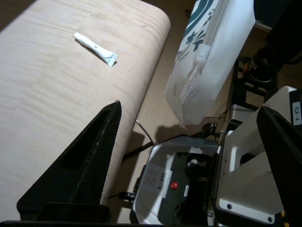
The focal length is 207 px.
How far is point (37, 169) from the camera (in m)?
0.216
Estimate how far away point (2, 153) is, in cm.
21.4
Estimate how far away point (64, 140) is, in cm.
23.9
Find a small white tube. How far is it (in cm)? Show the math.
Location: (95, 49)
Opposite edges: (76, 32), (115, 62)
Size in the image = sqrt((115 - 76)^2 + (62 - 32)^2) = 49 px
Real size ≈ 7.5 cm
Distance from the camera = focal length * real size / size in the image = 207 * 7.5 / 49 = 31.7 cm
